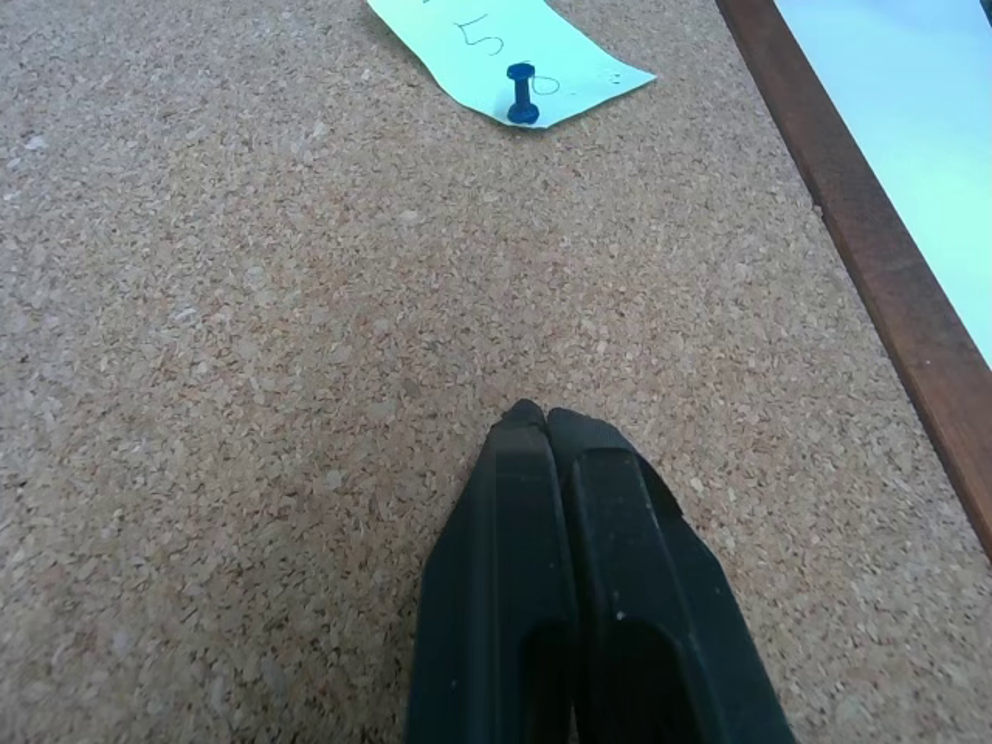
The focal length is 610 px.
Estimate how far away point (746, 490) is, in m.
0.103
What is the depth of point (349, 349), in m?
0.111
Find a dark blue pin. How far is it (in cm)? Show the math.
Location: (524, 93)
Opposite edges: (523, 62), (523, 124)
Span in the image = 124 - 62 = 62 px
Real span ≈ 1.4 cm
Distance = focal length · real span / span in the image = 610 · 1.4 / 62 = 13.8 cm
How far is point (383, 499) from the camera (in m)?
0.097
